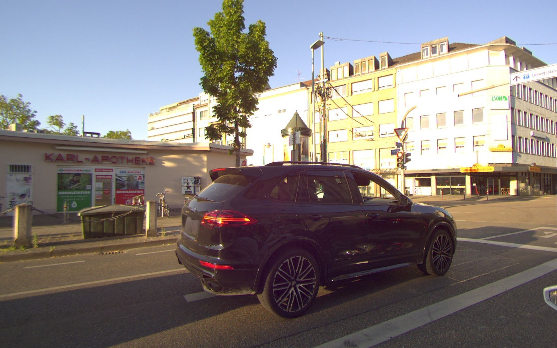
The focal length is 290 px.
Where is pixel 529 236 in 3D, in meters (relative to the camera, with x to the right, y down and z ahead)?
(6.70, 1.56, 7.70)

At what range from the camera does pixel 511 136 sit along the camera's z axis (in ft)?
108

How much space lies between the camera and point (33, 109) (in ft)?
93.1

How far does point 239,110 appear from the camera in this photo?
10324 millimetres

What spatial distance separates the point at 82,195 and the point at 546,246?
19.5 metres

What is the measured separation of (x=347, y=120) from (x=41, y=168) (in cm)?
3529

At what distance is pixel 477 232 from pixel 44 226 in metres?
13.9

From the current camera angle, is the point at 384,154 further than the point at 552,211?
Yes

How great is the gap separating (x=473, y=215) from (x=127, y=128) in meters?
85.0

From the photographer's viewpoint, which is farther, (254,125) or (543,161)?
(254,125)

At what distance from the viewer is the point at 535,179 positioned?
3685 centimetres

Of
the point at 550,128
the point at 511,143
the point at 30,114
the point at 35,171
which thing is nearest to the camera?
the point at 35,171

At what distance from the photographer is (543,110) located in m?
38.4

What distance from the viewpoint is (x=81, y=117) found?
37.9m

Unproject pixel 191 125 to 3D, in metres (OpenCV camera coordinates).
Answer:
(-18.84, -10.31, 60.35)

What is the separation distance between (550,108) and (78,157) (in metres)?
55.2

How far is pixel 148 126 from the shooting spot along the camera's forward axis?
228 feet

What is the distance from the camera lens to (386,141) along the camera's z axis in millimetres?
38183

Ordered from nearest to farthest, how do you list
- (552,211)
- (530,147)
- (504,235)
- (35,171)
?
(504,235) → (552,211) → (35,171) → (530,147)

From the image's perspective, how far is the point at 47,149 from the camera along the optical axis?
1496cm

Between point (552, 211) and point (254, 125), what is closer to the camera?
point (552, 211)

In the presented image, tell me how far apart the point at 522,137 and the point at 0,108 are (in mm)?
55361

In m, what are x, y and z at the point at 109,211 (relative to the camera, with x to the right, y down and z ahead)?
(-5.02, 1.01, 8.37)
